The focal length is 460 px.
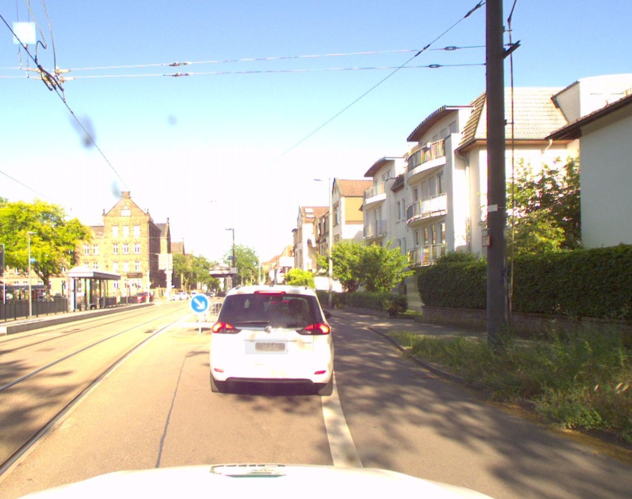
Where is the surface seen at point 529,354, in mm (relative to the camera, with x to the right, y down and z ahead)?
(2917, 1478, 6987)

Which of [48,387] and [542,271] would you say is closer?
[48,387]

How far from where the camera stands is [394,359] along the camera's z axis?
35.4 feet

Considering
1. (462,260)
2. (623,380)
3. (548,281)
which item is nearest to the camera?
(623,380)

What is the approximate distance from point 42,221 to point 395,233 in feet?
132

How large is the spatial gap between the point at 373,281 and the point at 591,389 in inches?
943

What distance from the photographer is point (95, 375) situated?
25.9ft

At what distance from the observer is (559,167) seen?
2135 cm

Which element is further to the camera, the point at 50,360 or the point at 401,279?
the point at 401,279

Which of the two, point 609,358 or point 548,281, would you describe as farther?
point 548,281

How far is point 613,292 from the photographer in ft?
35.3

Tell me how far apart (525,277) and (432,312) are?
20.0 feet

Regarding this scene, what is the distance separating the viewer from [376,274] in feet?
101

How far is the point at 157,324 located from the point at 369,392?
15.8m

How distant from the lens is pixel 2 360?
9699 millimetres

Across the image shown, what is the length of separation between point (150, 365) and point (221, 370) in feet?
11.9

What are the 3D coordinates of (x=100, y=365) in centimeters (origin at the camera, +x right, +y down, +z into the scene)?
(-457, 240, 903)

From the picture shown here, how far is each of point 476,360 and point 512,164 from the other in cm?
381

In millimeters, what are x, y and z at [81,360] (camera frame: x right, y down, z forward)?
(-5368, 2493, 9702)

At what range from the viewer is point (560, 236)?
18.7 meters

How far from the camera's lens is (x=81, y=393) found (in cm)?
655

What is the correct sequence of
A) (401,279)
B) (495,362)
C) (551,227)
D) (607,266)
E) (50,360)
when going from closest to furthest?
(495,362) < (50,360) < (607,266) < (551,227) < (401,279)

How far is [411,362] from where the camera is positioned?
10349 millimetres
